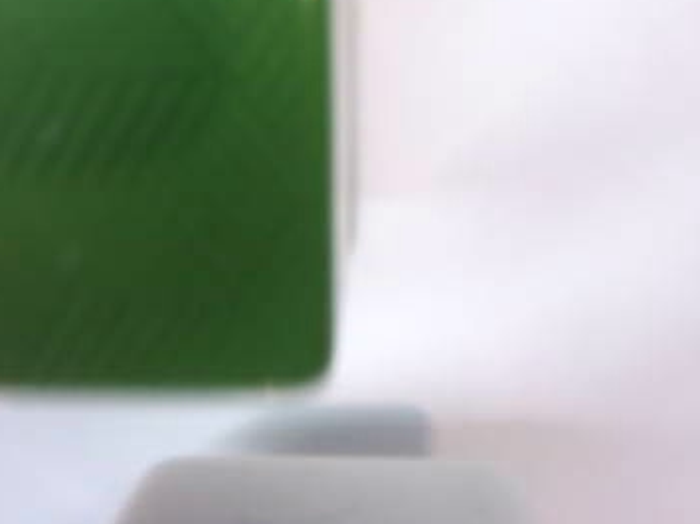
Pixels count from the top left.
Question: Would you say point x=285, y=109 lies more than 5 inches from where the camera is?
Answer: no

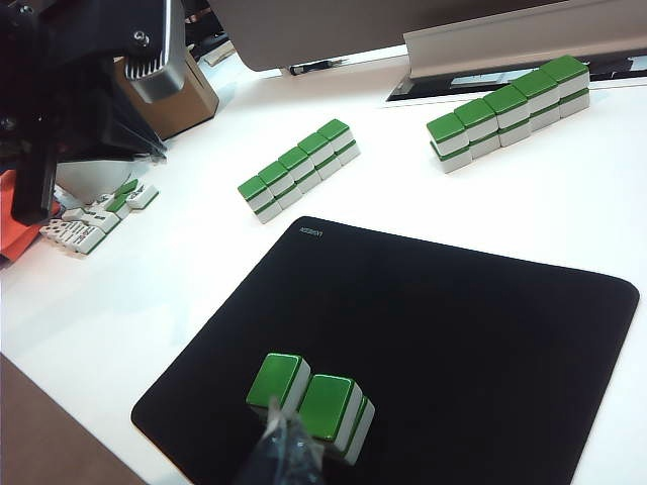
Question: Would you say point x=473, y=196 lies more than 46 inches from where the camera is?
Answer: no

